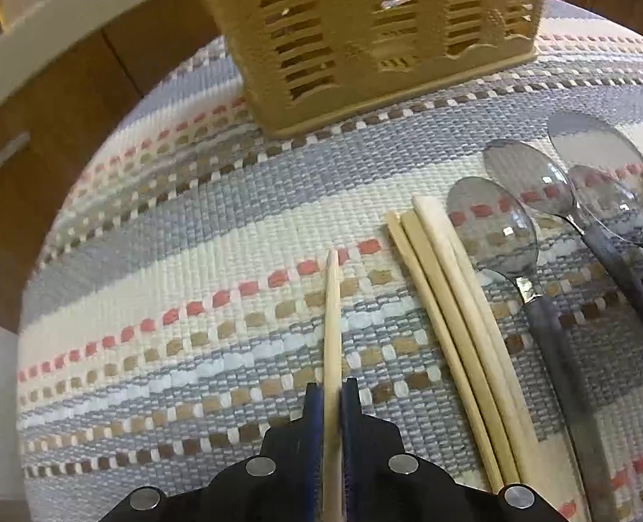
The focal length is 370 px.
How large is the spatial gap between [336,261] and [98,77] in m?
0.275

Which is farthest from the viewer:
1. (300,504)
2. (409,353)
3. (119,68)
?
(119,68)

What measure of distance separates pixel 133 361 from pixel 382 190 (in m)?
0.136

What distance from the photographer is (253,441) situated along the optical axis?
0.411ft

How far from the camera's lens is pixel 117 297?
166mm

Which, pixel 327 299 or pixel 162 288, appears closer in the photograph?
pixel 327 299

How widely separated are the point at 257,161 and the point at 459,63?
0.123 meters

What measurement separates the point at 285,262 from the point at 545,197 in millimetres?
120

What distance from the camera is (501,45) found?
0.569ft

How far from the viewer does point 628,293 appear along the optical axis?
119 mm

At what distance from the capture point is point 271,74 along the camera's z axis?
0.507ft

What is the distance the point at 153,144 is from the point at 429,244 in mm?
177

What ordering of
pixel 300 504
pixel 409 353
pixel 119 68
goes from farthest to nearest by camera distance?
pixel 119 68 → pixel 409 353 → pixel 300 504

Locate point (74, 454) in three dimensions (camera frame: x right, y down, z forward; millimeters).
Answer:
(-123, 90, 135)

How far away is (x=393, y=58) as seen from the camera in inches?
6.42

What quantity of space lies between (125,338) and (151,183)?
0.295 feet

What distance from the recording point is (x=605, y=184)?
0.144 metres

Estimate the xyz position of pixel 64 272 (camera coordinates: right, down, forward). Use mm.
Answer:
(-152, 2, 183)

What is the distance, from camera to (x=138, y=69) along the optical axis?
0.874ft

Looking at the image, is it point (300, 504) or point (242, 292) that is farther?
point (242, 292)

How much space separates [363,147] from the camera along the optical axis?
0.576 ft

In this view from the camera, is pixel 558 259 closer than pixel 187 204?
Yes

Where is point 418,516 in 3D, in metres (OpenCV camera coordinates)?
(0.018, 0.046, 0.055)
